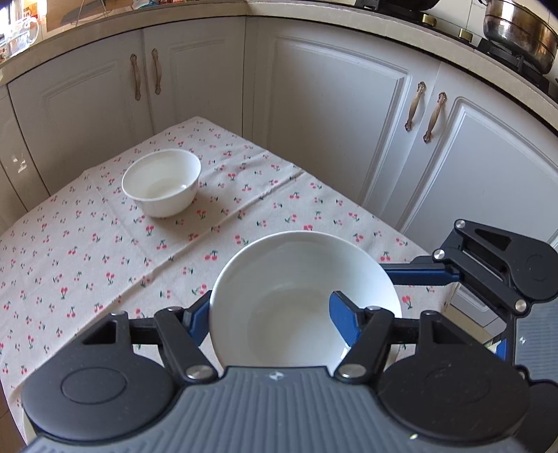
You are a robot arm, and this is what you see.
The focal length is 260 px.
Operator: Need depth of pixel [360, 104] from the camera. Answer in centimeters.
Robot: 62.6cm
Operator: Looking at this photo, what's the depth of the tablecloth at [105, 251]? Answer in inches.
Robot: 11.4in
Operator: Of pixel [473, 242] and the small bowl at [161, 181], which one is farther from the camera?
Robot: The small bowl at [161, 181]
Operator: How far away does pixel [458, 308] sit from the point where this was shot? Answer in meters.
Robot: 0.744m
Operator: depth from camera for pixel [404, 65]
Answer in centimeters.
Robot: 47.3cm
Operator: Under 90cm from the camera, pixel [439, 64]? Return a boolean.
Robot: True
